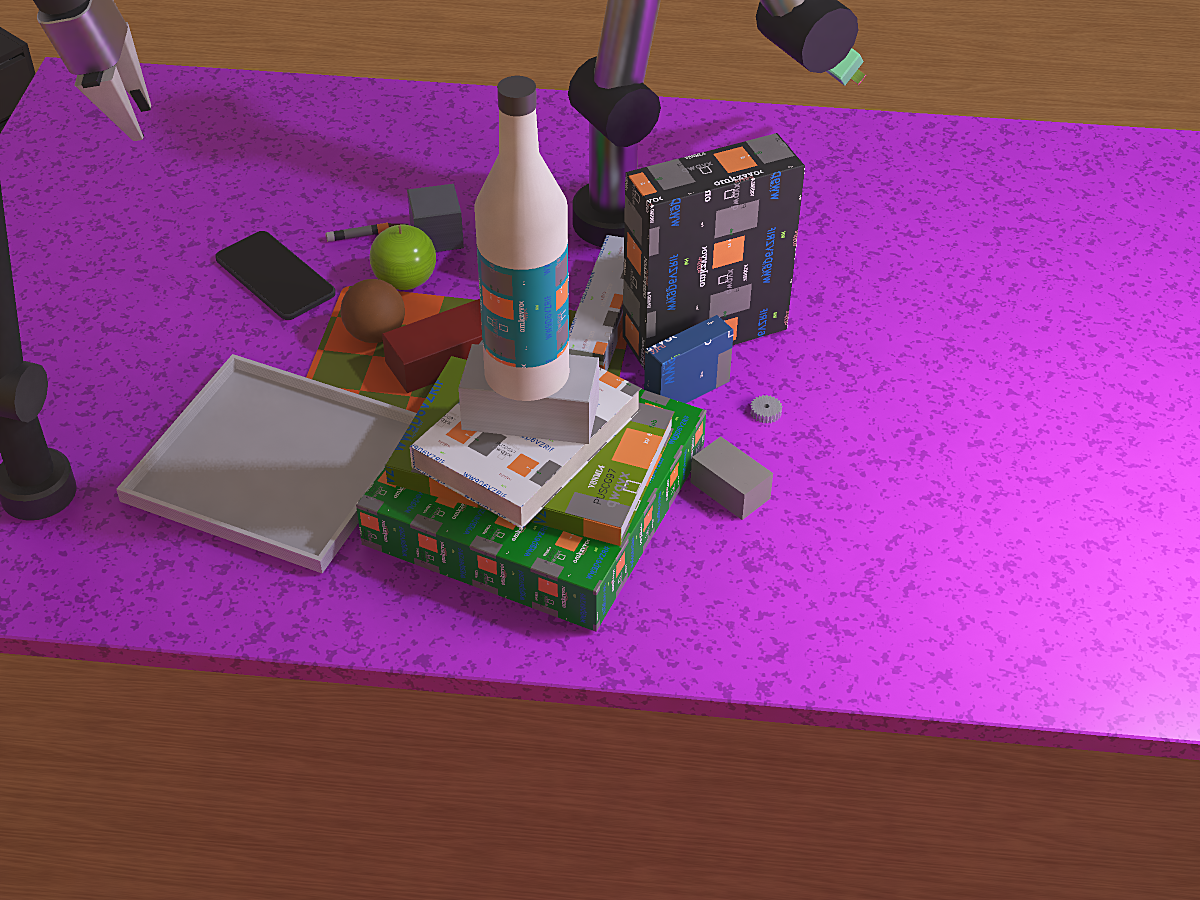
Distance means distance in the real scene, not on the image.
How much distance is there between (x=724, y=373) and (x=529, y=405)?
301 mm

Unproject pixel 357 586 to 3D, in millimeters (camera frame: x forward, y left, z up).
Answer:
(1579, 223, -126)

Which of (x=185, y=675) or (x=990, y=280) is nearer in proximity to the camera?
(x=990, y=280)

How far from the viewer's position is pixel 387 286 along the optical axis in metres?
1.77

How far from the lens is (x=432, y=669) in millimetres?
1513

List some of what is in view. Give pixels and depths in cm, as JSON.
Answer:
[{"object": "box", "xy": [711, 242], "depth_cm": 168.7}]

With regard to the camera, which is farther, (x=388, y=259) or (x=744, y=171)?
(x=388, y=259)

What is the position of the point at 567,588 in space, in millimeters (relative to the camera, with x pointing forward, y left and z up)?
(1513, 29, -122)

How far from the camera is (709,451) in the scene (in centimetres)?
165.1

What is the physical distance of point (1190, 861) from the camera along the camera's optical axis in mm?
2260

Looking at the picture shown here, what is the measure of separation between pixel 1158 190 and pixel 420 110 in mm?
883

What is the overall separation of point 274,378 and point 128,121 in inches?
11.43

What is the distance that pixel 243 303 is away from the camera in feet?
6.08

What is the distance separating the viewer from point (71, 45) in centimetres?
157.5

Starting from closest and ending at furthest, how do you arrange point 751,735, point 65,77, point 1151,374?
point 1151,374 < point 65,77 < point 751,735

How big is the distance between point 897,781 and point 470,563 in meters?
1.01

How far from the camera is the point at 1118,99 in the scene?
3.47m

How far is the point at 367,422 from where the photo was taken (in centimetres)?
171.8
